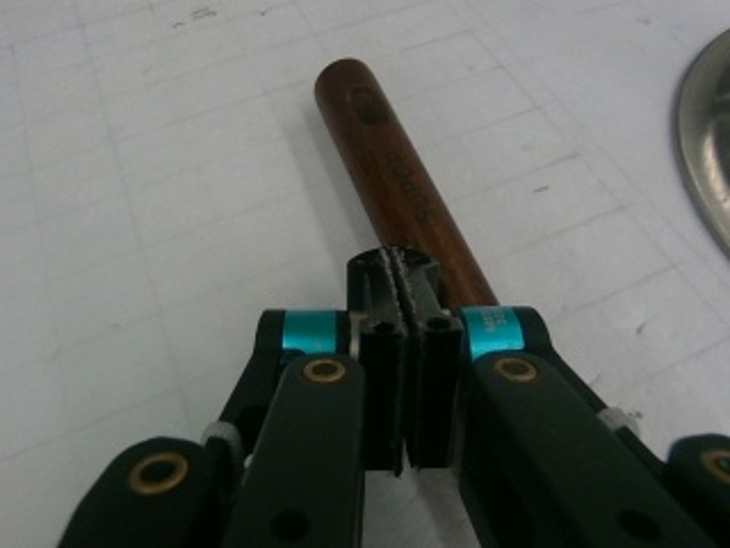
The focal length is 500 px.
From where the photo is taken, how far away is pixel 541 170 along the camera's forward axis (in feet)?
0.449

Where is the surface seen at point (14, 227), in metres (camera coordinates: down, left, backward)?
(-0.012, 0.093, -0.125)

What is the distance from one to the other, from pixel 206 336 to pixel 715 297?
118 mm

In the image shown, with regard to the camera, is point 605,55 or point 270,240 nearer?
point 270,240

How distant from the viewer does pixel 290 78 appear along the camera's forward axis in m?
0.154

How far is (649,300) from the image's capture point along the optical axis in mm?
119

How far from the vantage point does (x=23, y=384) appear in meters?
0.105

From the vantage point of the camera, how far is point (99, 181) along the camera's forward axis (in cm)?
13.3

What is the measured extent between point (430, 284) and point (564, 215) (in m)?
0.061

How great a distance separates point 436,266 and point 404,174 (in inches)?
1.44

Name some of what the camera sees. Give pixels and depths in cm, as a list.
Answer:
- wooden handle (402, 172): 11.6 cm

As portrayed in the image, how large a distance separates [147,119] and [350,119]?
0.213ft

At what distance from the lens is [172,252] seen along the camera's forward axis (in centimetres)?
12.2

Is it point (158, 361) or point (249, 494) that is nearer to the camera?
point (249, 494)

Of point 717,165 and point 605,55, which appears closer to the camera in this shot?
point 717,165

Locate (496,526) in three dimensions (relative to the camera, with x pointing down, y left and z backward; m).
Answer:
(0.033, -0.017, -0.066)

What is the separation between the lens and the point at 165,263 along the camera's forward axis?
0.121m

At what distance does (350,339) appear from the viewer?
7.9cm
